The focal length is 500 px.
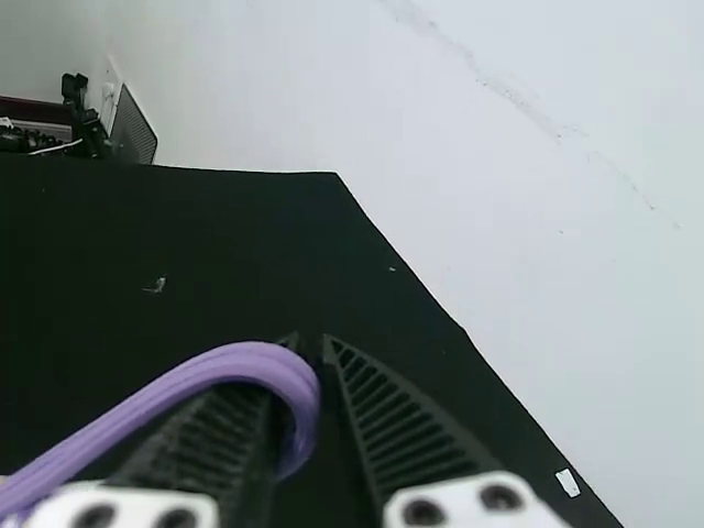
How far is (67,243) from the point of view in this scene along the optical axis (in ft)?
1.222

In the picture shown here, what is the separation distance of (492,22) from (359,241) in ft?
0.759

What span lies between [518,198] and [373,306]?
15.9 cm

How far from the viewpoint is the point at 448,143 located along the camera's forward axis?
48.0 centimetres

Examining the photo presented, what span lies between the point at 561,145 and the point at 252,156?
1.559ft

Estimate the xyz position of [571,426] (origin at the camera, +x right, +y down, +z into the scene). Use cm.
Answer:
(18.9, 14.1, 42.0)

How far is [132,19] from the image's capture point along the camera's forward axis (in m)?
1.019

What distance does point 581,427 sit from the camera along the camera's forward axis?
415mm

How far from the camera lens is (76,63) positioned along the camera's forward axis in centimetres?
131.5

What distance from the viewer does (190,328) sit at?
1.193 feet

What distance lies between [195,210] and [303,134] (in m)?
0.246

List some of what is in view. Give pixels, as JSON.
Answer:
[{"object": "purple strap", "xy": [253, 373]}]

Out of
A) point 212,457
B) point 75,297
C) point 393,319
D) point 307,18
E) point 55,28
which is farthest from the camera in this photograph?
point 55,28

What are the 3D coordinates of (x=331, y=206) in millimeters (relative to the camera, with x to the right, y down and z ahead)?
(-15, -56, 540)

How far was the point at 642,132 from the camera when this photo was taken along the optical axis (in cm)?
35.9

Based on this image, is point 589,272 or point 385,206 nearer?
point 589,272

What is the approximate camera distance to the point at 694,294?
1.148 feet

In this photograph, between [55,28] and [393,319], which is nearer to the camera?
[393,319]
